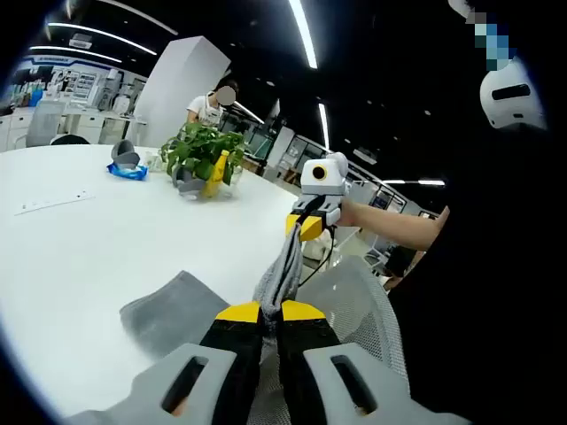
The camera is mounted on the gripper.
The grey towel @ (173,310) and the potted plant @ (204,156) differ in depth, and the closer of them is the grey towel.
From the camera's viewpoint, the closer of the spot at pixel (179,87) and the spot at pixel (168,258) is the spot at pixel (168,258).
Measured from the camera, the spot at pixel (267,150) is 2020 mm away.
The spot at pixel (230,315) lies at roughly 85 mm from the camera.
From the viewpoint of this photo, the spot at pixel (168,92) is 2239 mm away.
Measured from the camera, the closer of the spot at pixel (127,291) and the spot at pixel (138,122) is the spot at pixel (127,291).
